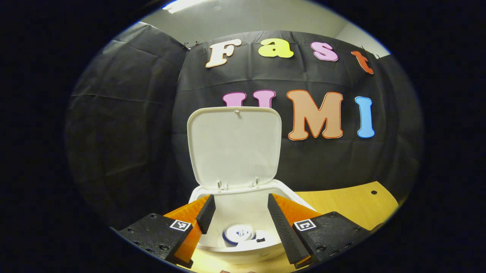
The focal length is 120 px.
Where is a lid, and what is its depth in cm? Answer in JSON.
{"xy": [233, 132], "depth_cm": 21.0}
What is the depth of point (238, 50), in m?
0.596
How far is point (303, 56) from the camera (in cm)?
48.6
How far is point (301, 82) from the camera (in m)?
0.512
